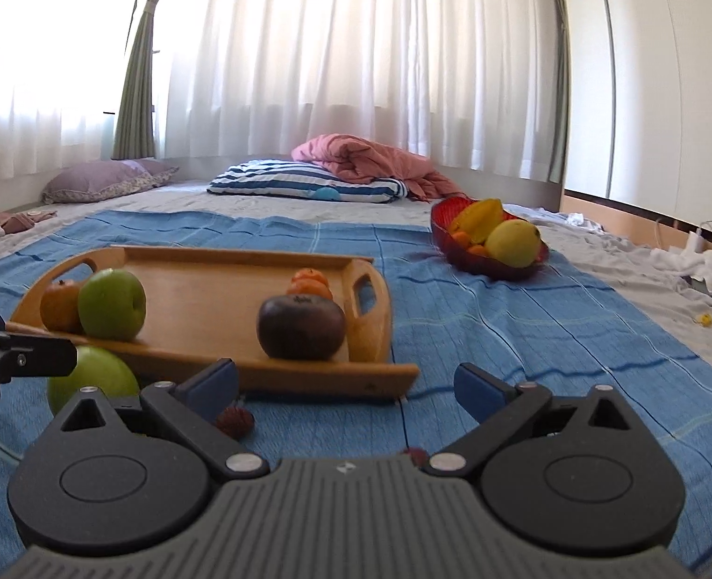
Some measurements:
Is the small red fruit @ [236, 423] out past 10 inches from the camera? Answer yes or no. No.
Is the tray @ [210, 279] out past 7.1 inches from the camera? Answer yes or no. Yes.
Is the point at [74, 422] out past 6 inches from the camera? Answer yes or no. No.
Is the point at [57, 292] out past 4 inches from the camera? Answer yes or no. Yes.
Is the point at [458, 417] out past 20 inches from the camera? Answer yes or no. No.
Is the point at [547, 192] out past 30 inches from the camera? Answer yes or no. Yes.
